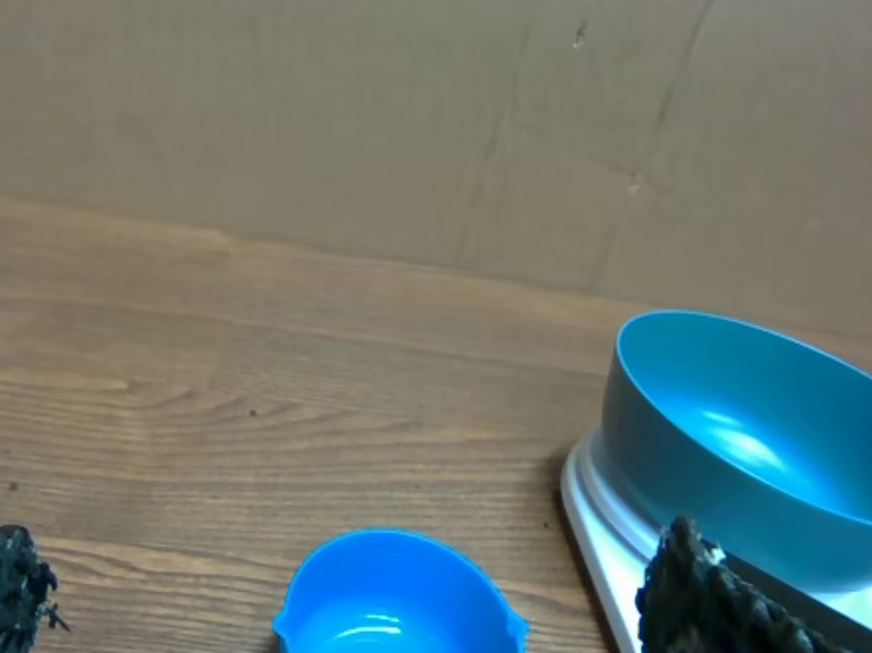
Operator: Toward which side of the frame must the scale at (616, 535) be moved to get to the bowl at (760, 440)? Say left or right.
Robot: Right.
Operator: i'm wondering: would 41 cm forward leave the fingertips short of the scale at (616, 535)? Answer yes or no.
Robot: No.
